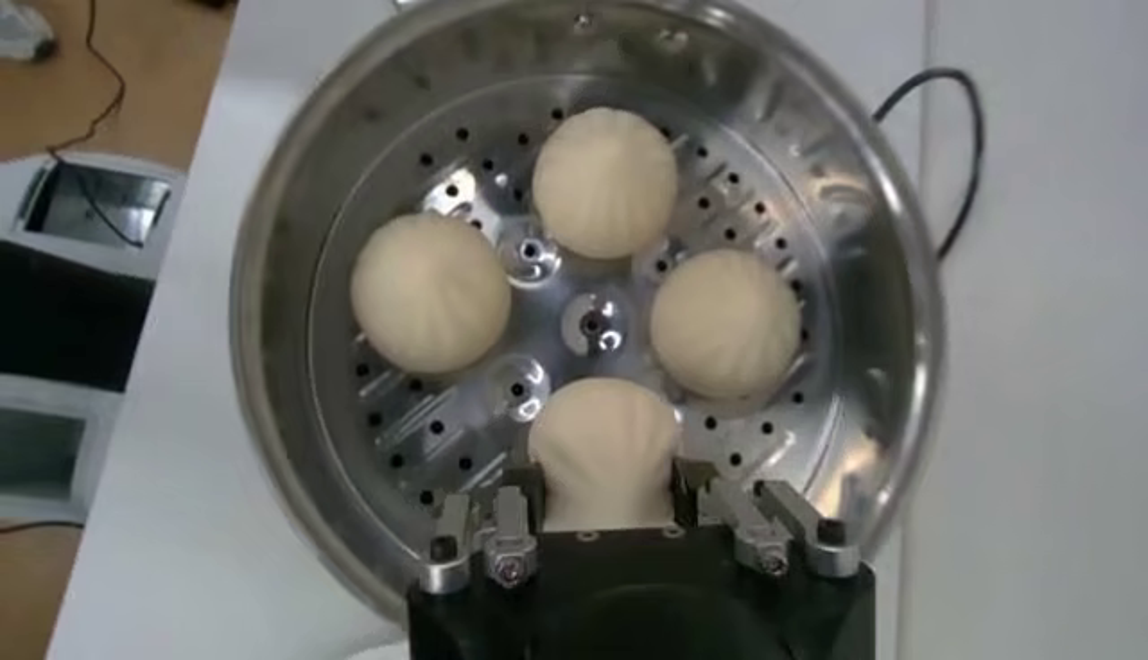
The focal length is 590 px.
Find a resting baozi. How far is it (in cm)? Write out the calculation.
Pixel: (427, 293)
Edge pixels: (373, 235), (487, 349)
Span in the image = √((487 - 373)² + (349 - 235)²) = 161 px
Actual span ≈ 7.4 cm
Depth = focal length · actual span / span in the image = 590 · 7.4 / 161 = 27.1 cm
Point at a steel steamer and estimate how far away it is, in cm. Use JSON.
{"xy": [295, 216], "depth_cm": 25.4}
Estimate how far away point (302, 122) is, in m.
0.24
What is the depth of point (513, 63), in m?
0.31
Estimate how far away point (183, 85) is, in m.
1.17
